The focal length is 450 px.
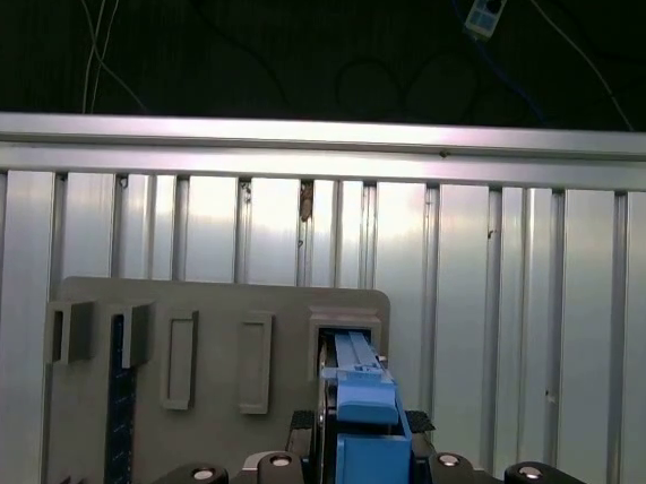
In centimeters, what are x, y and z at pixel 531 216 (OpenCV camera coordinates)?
(13.2, -1.6, 28.3)

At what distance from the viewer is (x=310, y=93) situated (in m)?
1.129

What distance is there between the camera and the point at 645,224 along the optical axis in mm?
280

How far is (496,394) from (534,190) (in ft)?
0.430

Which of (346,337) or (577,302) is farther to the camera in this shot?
(577,302)

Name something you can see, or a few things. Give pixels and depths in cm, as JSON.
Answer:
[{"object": "disk", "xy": [364, 415], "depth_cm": 12.3}]

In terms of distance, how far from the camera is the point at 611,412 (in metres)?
0.275

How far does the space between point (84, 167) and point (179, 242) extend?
0.079 meters

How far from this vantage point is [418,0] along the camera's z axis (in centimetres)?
113.5

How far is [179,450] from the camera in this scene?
0.270 meters

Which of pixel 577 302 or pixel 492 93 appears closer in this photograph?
pixel 577 302

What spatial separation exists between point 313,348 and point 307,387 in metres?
0.041

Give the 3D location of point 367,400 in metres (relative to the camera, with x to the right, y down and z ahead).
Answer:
(0.012, 0.045, 0.125)

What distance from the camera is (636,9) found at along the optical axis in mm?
1129

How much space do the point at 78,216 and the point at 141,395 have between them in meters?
0.121

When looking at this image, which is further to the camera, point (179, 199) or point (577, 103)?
point (577, 103)

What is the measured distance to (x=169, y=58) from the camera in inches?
45.32

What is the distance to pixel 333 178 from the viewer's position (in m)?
0.288
